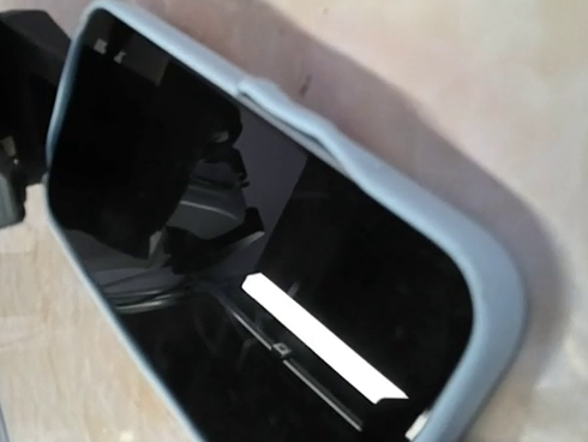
| depth at the phone at (249, 273) (cm) | 12.0 |
| point (127, 196) farther than point (379, 260) by (cm) | 6.0 |
| point (517, 314) depth (from camera) (cm) | 8.7 |
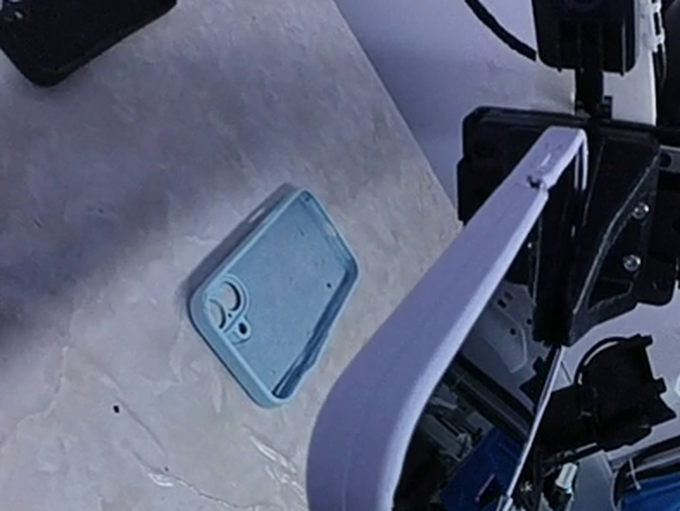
| depth at point (85, 104) (cm) | 29.1 |
| point (52, 102) depth (from camera) (cm) | 27.3 |
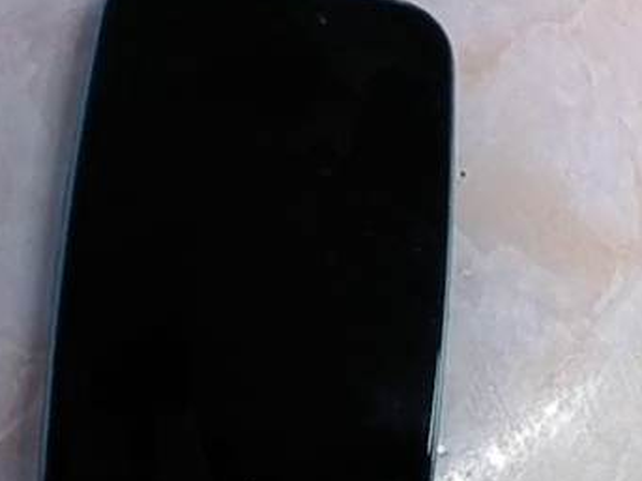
| depth at point (315, 358) (cm) | 11.7 |
| point (485, 442) depth (from camera) (cm) | 13.3 |
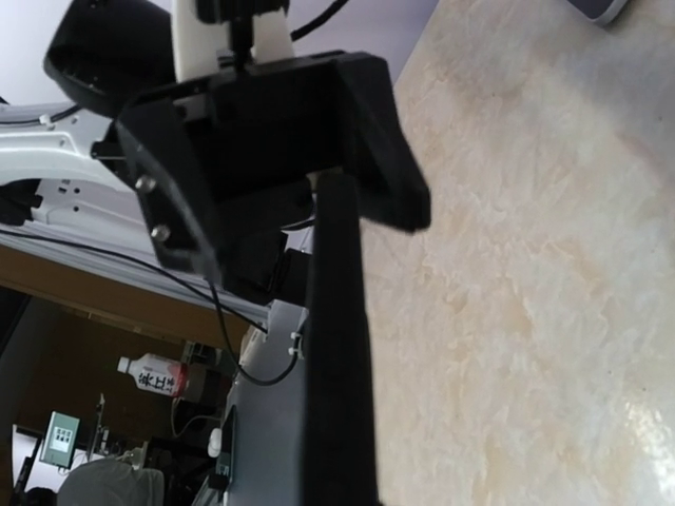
| depth at the phone at (338, 358) (cm) | 9.0 |
| point (640, 364) depth (from camera) (cm) | 21.1 |
